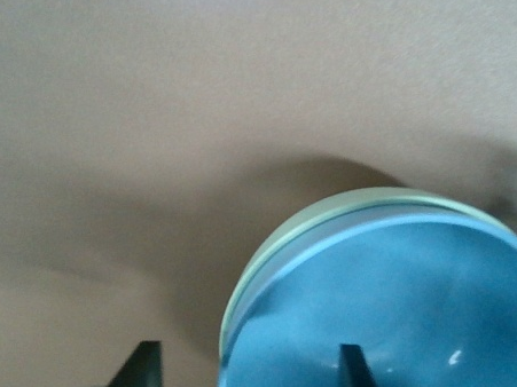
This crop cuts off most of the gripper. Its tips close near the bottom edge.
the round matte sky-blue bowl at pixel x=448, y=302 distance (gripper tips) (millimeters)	102
